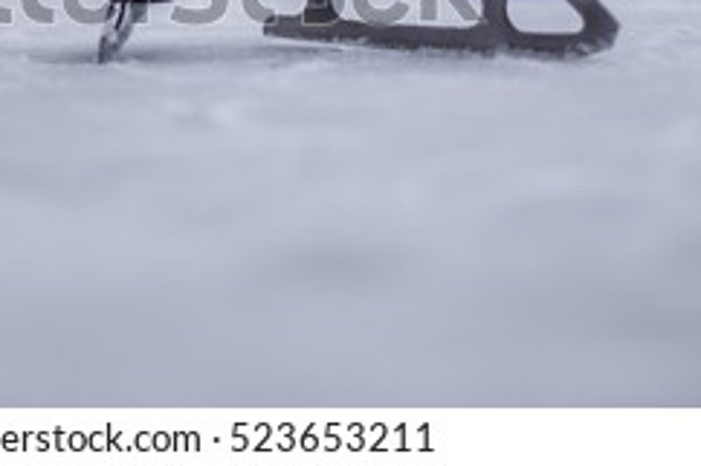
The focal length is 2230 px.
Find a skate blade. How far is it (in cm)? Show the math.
Pixel: (456, 36)
Endpoints: (265, 27), (618, 33)
Apparent span = √((618 - 265)² + (33 - 27)²) = 353 px
Real span ≈ 25.5 cm
Depth = focal length × real span / apparent span = 2230 × 25.5 / 353 = 161.1 cm
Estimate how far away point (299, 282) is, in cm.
106.8
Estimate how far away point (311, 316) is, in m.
1.038
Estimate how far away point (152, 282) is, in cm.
107.1
